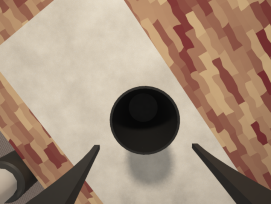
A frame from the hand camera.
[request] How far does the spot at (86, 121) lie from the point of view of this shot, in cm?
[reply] I'd say 29 centimeters.
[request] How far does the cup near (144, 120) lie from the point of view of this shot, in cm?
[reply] 29 centimeters or so.
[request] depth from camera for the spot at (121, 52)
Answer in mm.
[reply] 276 millimeters from the camera.
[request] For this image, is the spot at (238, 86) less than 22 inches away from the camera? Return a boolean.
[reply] True
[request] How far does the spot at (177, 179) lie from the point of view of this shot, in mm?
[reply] That's 303 millimeters.
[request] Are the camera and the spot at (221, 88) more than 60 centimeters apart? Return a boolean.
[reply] False
